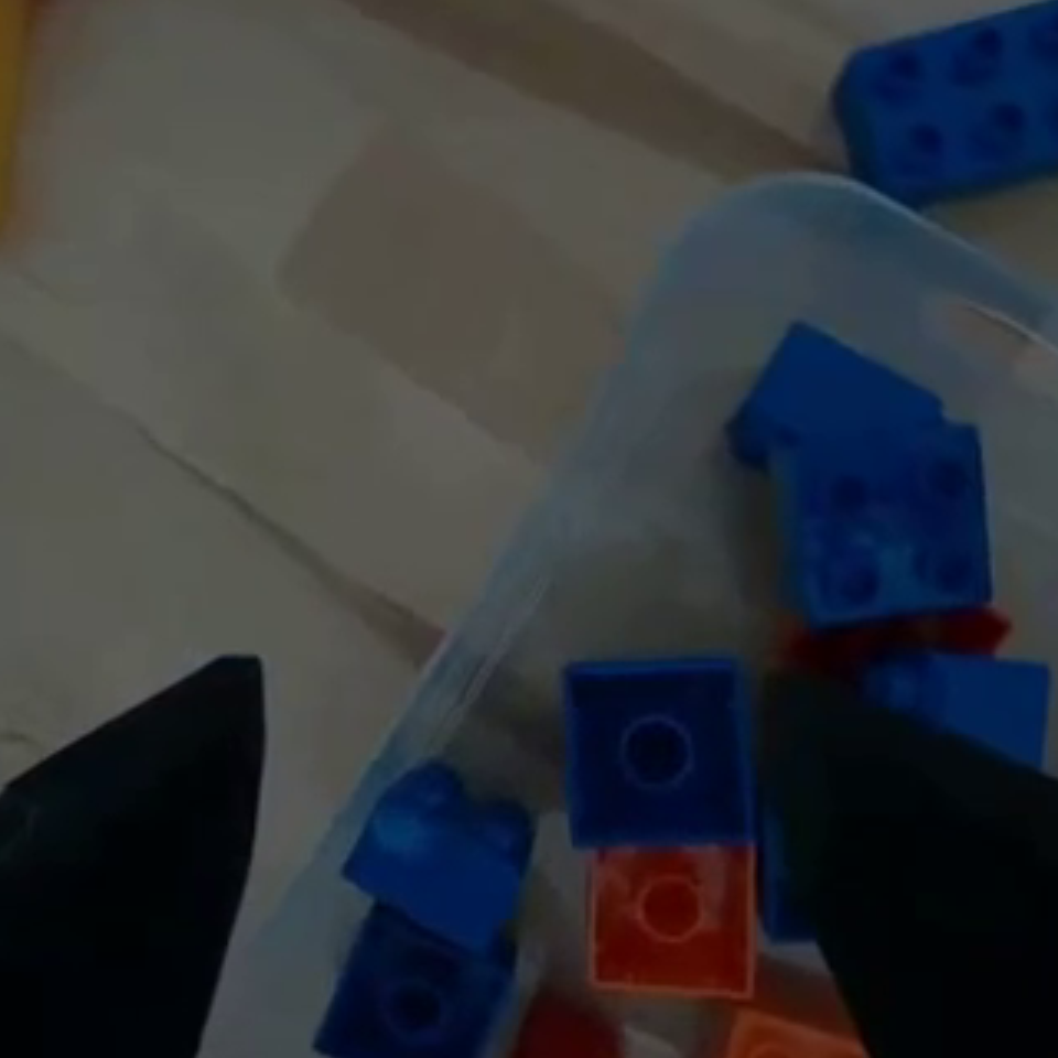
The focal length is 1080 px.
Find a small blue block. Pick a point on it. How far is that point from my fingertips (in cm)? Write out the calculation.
Where the fingertips would meet: at (525, 700), depth ≈ 10.9 cm
Small blue block: at (1043, 90), depth ≈ 21.6 cm
Ahead = object depth − fingertip depth = 21.6 − 10.9 = 10.7 cm
Right of the fingertips ≈ 11.5 cm
Down from the fingertips ≈ -10.5 cm
Distance = √(ahead² + right² + down²) = √(10.7² + 11.5² + (-10.5)²) = 18.9 cm
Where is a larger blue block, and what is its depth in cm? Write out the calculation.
Pixel: (438, 861)
Edge pixels: (374, 814), (517, 891)
Size in the image = √((517 − 374)² + (891 − 814)²) = 162 px
Actual size ≈ 3.1 cm
Distance from the camera = focal length × actual size ÷ size in the image = 1080 × 3.1 ÷ 162 = 20.7 cm
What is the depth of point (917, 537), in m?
0.19
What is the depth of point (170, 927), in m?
0.08
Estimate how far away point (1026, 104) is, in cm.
21.6
